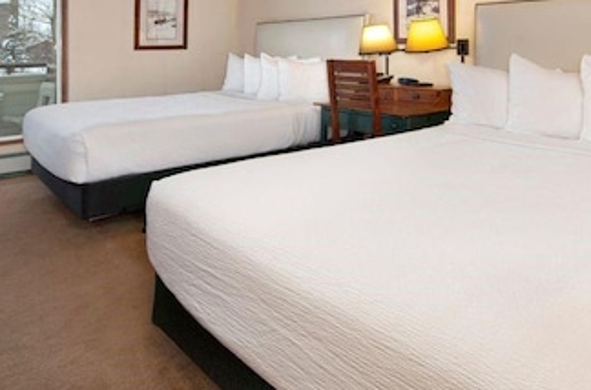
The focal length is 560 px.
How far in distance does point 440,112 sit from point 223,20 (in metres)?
3.66

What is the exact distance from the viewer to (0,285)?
313 centimetres

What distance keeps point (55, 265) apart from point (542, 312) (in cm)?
294

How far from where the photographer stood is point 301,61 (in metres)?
5.09

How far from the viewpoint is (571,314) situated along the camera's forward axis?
113 centimetres

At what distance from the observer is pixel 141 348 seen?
96.7 inches

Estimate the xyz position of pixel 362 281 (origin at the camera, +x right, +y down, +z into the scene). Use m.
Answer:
(0.16, 0.20, 1.33)

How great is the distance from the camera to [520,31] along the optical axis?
344 centimetres

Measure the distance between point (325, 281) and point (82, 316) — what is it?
178cm

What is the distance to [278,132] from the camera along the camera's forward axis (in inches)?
180

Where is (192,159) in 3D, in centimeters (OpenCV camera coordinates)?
(-75, -27, 419)

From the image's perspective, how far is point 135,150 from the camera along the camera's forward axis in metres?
3.90

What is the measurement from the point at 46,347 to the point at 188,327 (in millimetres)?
743

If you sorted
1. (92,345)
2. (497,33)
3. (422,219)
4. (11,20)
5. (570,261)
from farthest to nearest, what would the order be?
(11,20) > (497,33) > (92,345) > (422,219) > (570,261)

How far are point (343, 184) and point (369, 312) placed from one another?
90 cm

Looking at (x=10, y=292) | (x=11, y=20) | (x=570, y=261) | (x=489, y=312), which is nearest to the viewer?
(x=489, y=312)

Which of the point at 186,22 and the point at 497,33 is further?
the point at 186,22

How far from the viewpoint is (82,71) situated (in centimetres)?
590

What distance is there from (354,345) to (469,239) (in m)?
0.49

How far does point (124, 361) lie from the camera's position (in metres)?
2.36

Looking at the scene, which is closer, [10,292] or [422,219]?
[422,219]

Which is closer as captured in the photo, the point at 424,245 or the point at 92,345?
the point at 424,245

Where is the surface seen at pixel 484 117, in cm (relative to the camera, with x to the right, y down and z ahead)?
(114, -47, 329)
